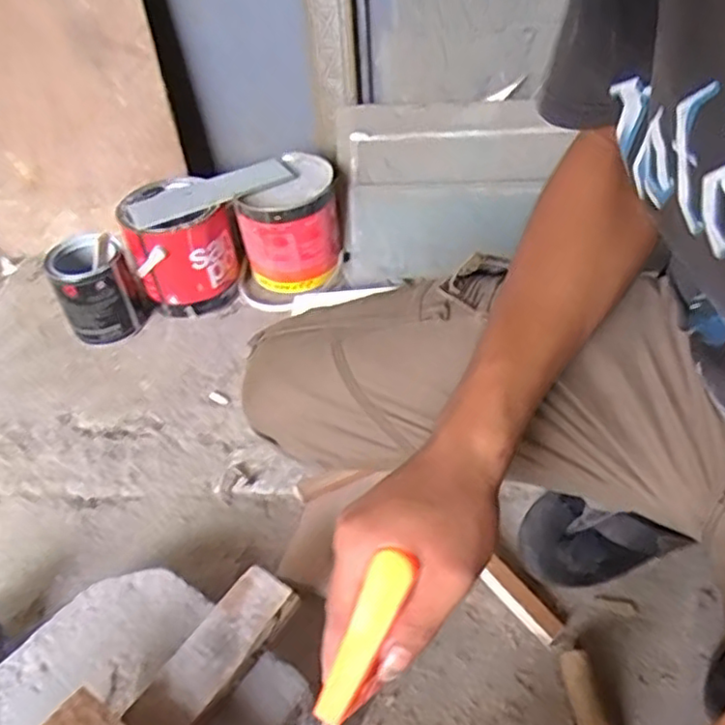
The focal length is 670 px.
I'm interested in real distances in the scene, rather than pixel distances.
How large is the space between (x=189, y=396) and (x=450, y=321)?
51.4 centimetres

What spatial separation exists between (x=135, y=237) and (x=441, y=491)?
742 mm

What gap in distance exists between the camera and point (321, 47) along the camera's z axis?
1016 millimetres

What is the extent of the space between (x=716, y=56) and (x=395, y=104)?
0.85 metres

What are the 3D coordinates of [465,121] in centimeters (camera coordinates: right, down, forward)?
(15.8, -36.9, 102.2)

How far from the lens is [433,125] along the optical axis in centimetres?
102.5

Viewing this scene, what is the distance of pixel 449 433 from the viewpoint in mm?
369

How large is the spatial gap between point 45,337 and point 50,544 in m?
0.39

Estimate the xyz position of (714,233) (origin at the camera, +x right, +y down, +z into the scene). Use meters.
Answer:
(0.149, -0.055, 0.282)

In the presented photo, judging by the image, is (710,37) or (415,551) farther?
(415,551)

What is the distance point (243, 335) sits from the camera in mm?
995

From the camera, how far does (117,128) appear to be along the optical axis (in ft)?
3.57

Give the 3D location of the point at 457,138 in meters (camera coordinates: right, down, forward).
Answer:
(0.145, -0.341, 1.017)

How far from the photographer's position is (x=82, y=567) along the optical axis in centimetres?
72.2

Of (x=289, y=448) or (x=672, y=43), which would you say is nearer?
(x=672, y=43)

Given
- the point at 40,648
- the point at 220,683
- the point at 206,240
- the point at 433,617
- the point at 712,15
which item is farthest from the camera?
the point at 206,240

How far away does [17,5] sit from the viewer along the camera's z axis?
3.405 feet

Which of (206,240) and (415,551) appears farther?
(206,240)

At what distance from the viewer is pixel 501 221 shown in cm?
103.3

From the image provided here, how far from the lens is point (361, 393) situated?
0.53 meters

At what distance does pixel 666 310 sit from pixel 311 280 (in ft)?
2.09

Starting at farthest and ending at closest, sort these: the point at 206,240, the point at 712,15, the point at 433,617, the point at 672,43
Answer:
the point at 206,240, the point at 433,617, the point at 672,43, the point at 712,15

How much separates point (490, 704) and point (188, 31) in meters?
1.05
